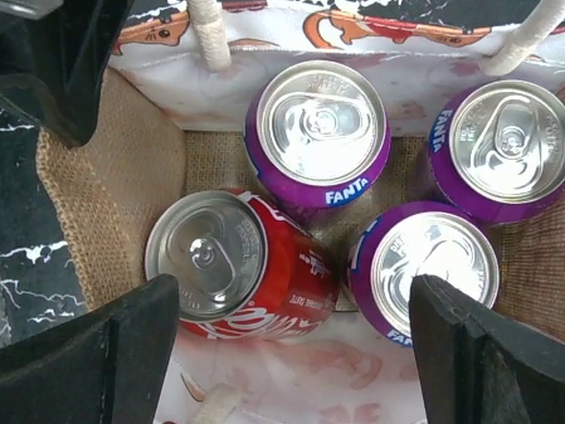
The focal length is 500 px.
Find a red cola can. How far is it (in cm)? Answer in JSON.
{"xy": [254, 276], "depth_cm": 19.5}
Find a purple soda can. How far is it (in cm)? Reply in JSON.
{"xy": [419, 238], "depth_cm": 20.4}
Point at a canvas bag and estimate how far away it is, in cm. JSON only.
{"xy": [327, 417], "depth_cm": 21.0}
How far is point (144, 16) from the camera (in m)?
0.32
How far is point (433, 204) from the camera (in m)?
0.21
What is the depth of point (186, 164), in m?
0.31
